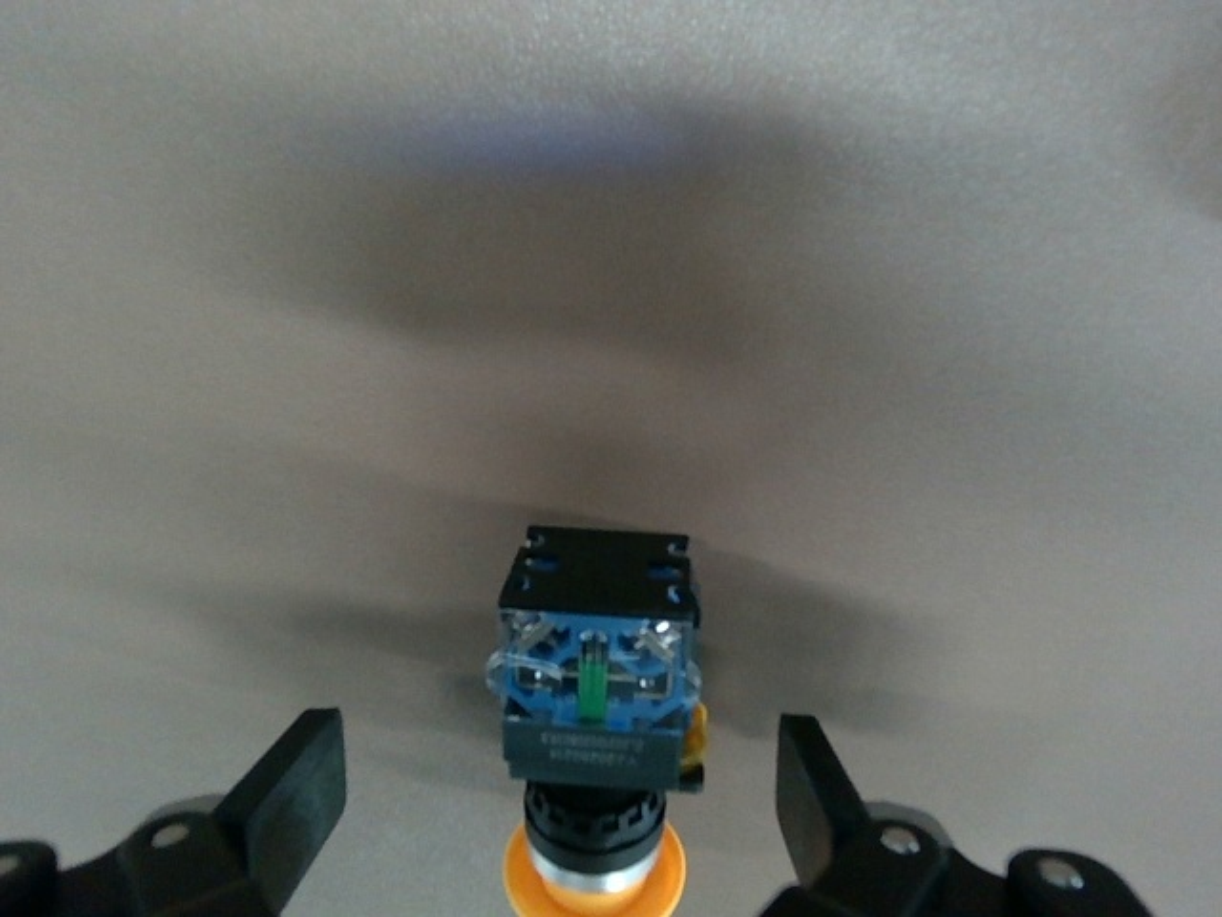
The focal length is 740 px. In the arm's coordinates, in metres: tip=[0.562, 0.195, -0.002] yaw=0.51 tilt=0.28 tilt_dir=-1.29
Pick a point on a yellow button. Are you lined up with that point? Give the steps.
Yellow button: at (598, 736)
Where the gripper would land: (567, 730)
Offset right in the image ≈ 0.009 m
Offset up in the image ≈ 0.022 m
Image right, in the arm's axes = (cos(yaw), sin(yaw)) = (cos(0.51), sin(0.51)) = (0.873, 0.488)
Image up, in the arm's axes = (-sin(yaw), cos(yaw)) = (-0.488, 0.873)
Move = offset right × image right + offset up × image up = 0.009 × (0.873, 0.488) + 0.022 × (-0.488, 0.873) = (-0.003, 0.024) m
Target = tip + move = (0.562, 0.195) + (-0.003, 0.024) = (0.559, 0.219) m
Length of the move = √((-0.003)² + 0.024²) = 0.024 m
Lined up (within 0.02 m)? 0.024 ≥ 0.02, so no
